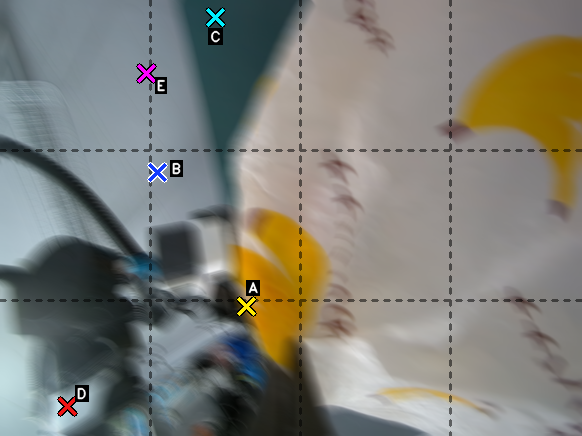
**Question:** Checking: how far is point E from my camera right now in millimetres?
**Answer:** 676 mm.

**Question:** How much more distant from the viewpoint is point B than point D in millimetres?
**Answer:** 459 mm.

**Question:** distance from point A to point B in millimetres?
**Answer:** 761 mm.

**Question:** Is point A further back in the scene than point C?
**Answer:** No.

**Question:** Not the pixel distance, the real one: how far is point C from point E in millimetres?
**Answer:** 269 mm.

